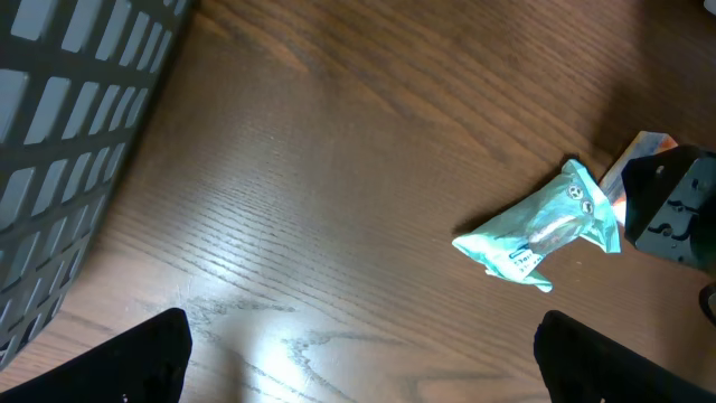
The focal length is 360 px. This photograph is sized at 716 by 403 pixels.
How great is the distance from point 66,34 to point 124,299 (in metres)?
0.218

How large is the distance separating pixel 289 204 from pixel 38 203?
0.502 ft

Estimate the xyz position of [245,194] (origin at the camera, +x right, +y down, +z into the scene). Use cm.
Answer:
(-9.1, -0.7, 28.6)

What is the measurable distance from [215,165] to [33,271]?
0.125m

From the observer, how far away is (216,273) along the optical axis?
0.970 feet

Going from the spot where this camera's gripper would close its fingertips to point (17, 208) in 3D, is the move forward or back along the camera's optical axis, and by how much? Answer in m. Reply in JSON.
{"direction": "forward", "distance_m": 0.066}

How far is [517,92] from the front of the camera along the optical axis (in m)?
0.297

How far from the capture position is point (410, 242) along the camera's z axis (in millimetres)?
312

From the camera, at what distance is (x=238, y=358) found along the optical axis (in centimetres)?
31.3

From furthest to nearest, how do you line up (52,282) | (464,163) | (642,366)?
(464,163), (52,282), (642,366)

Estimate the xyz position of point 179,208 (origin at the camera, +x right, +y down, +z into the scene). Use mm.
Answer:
(-141, 5, 281)

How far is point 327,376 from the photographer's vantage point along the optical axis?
328mm

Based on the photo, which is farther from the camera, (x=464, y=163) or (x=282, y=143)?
(x=464, y=163)

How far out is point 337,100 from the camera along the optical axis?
280mm

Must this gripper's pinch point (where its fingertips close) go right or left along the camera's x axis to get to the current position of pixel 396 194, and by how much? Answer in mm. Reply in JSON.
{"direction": "right", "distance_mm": 30}

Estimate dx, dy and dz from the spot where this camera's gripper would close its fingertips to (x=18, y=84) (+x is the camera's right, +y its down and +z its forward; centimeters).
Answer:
(-12.4, -7.7, 3.6)

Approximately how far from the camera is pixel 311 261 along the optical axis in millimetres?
304

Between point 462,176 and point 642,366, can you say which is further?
point 462,176

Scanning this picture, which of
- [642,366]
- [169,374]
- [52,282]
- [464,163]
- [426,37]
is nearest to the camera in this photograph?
[642,366]

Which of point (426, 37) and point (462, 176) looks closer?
point (426, 37)

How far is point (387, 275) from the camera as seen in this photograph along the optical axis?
31.5 cm

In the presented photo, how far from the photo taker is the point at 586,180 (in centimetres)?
29.2

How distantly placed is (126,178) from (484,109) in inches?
11.22

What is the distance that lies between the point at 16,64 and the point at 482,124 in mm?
281

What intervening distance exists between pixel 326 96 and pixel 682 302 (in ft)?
1.328

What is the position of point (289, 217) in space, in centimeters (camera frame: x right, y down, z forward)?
(-5.8, 1.2, 29.4)

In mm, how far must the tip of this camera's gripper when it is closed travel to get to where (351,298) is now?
226
